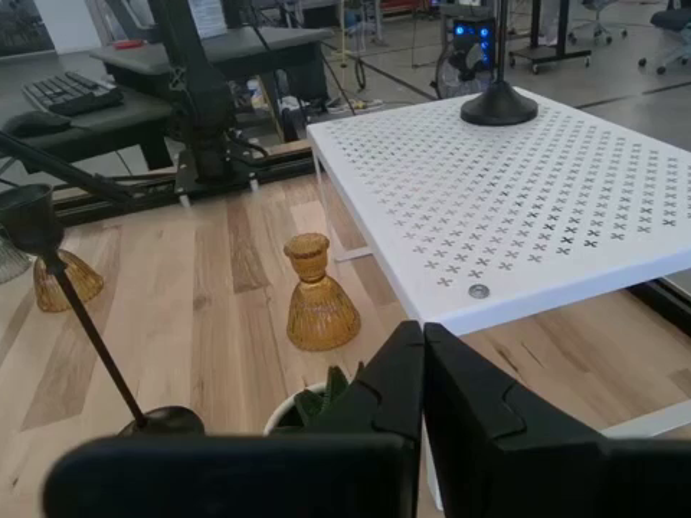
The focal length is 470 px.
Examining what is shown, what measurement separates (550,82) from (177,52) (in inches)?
154.37

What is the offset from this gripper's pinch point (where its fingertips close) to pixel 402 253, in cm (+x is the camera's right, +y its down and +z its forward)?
(1.2, -2.2, 13.3)

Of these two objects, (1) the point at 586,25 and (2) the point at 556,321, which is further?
(1) the point at 586,25

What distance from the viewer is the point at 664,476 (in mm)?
33

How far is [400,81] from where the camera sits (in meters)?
3.847

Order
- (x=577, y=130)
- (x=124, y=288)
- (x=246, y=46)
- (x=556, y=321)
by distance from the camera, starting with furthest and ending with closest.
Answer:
1. (x=246, y=46)
2. (x=124, y=288)
3. (x=556, y=321)
4. (x=577, y=130)

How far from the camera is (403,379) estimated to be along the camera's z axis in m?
0.074

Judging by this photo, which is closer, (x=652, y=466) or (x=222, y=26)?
(x=652, y=466)

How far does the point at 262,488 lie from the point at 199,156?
0.737 metres

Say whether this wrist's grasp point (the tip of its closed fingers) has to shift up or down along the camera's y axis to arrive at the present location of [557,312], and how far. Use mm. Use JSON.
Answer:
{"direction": "down", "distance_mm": 30}

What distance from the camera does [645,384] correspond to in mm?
330

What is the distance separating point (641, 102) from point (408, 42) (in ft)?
7.931

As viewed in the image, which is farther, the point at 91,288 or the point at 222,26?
the point at 222,26

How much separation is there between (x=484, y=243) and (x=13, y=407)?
41.0 cm

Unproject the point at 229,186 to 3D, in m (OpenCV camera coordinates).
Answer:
(-0.175, -0.111, 0.727)

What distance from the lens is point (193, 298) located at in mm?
508

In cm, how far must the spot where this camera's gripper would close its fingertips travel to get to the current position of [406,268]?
12.2

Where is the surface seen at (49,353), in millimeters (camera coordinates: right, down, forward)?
(-282, 90, 464)

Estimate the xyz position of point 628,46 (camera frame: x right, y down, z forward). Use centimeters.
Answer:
(278.2, -208.9, 436.9)

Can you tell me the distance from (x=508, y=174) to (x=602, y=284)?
0.402 ft

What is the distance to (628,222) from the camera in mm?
229

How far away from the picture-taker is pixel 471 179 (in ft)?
1.014

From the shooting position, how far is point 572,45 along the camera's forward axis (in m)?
4.429

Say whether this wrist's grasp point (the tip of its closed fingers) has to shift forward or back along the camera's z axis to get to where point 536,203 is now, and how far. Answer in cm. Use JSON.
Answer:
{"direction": "forward", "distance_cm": 15.4}

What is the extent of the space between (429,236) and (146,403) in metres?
0.280

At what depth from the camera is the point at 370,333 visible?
42.1 centimetres

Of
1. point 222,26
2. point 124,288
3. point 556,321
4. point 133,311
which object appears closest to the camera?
point 556,321
